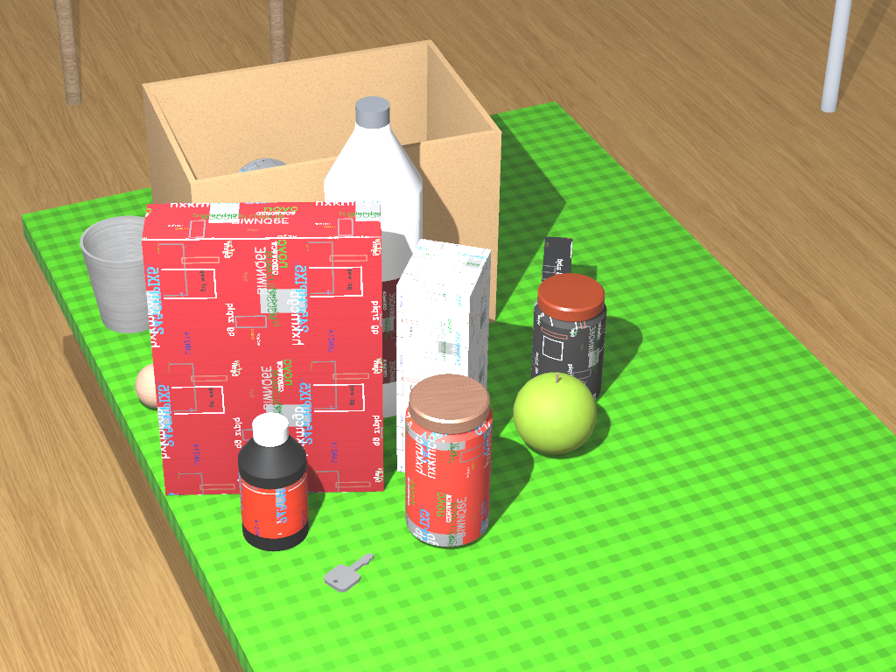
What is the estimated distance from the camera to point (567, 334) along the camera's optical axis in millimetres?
1776

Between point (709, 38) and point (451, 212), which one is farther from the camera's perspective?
point (709, 38)

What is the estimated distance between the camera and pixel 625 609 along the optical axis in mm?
1614

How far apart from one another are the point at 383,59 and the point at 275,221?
42.2 centimetres

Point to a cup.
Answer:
(117, 272)

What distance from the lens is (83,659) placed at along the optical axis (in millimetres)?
2395

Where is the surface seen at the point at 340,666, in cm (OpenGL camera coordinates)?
(-8.6, -26.6, -155.6)

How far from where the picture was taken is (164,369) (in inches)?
64.70

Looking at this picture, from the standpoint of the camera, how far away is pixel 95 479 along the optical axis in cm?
267.5

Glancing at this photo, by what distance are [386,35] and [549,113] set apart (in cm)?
153.3

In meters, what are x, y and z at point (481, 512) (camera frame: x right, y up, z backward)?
(0.029, -0.152, -1.662)

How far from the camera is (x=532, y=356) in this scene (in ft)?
5.995

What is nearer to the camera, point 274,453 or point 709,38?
point 274,453

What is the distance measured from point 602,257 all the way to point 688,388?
23.9 centimetres

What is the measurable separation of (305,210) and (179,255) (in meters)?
0.112

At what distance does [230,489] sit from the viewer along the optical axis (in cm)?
172.4

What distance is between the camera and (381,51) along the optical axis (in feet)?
6.414

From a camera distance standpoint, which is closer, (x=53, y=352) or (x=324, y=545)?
(x=324, y=545)
